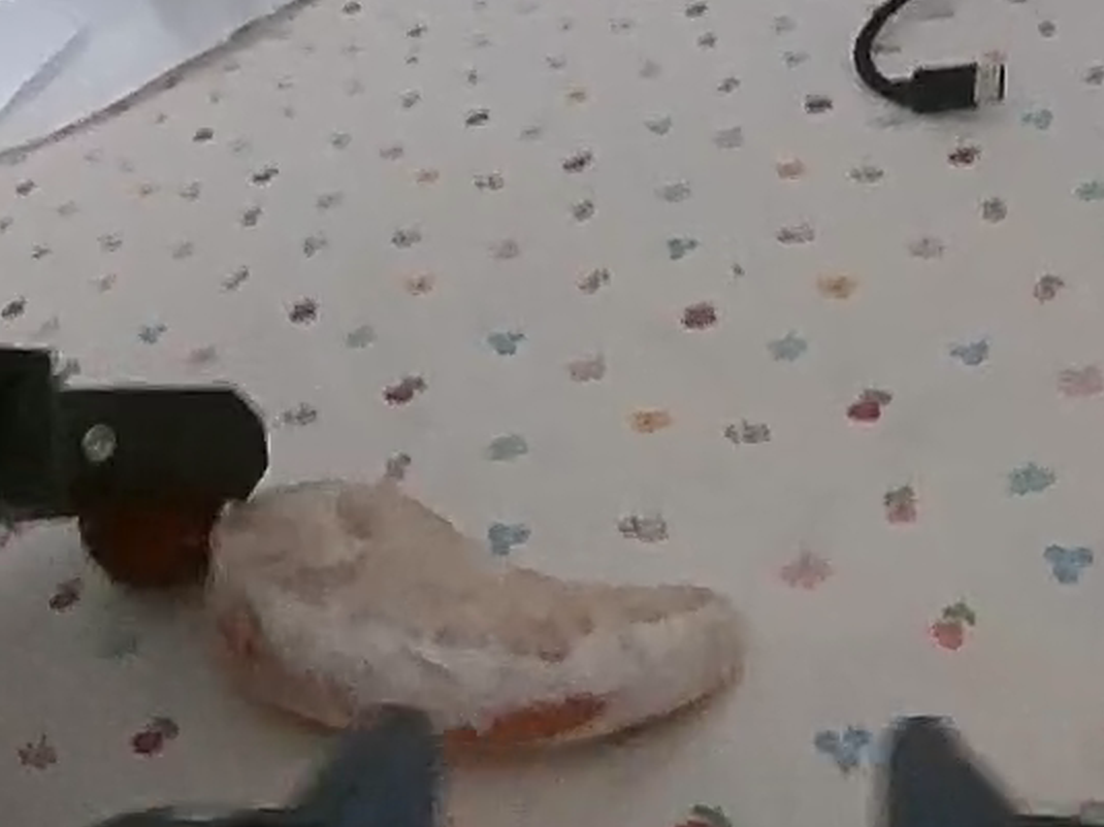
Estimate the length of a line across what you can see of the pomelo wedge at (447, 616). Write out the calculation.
Physical size ≈ 7.7 cm
Opposite edges: (205, 579), (743, 661)
Size in the image = √((743 - 205)² + (661 - 579)²) = 544 px
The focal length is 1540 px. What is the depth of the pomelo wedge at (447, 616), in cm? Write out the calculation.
Depth = focal length · physical size / size in the image = 1540 · 7.7 / 544 = 21.8 cm
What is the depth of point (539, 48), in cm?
40.9
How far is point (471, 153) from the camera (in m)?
0.36
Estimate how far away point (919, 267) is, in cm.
27.9
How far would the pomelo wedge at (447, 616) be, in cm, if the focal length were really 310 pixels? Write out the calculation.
Depth = focal length · physical size / size in the image = 310 · 7.7 / 544 = 4.4 cm
